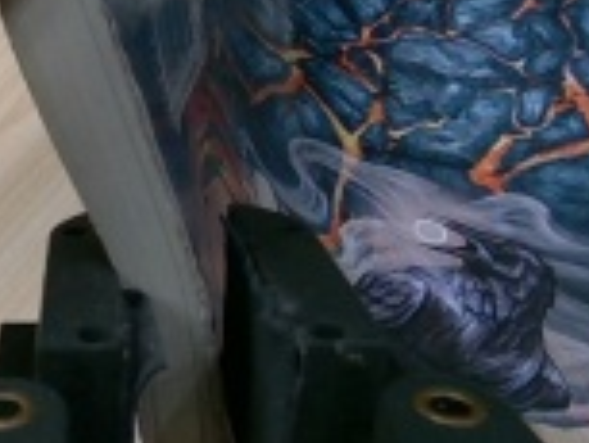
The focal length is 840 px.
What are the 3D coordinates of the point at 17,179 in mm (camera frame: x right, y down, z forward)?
(-79, -12, 230)

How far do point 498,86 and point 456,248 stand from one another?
0.054 m

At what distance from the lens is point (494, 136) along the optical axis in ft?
0.741

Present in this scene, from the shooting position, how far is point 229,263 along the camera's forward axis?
0.099 metres

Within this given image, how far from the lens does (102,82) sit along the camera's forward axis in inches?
3.15

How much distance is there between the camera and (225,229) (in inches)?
4.16

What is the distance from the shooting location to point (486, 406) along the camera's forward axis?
7.4 centimetres

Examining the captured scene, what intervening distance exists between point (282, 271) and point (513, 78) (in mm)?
164

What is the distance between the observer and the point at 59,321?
78 millimetres

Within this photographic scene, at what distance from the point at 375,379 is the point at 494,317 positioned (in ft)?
0.409

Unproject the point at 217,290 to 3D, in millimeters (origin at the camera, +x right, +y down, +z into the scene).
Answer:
(-9, 8, 97)

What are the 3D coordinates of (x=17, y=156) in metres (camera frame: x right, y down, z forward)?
(-0.081, -0.019, 0.237)

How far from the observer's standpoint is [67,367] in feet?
0.240

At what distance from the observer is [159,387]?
9.0cm

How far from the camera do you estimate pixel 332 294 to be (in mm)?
86

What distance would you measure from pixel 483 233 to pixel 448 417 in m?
0.140

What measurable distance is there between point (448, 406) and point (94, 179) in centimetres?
4.0

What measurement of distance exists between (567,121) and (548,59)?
0.023m
